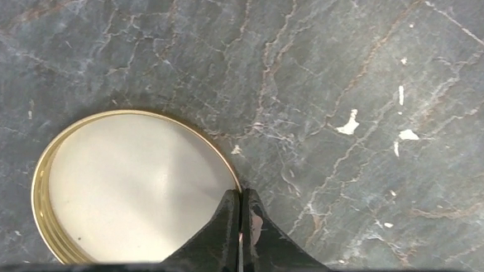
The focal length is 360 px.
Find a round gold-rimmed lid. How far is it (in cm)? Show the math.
Pixel: (161, 150)
Opposite edges: (32, 189), (238, 182)
Size in the image = sqrt((238 - 32)^2 + (189 - 182)^2) = 206 px
Real size: about 8.7 cm
Distance = focal length * real size / size in the image = 360 * 8.7 / 206 = 15.2 cm
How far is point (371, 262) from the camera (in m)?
0.168
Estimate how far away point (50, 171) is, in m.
0.146
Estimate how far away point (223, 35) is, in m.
0.130
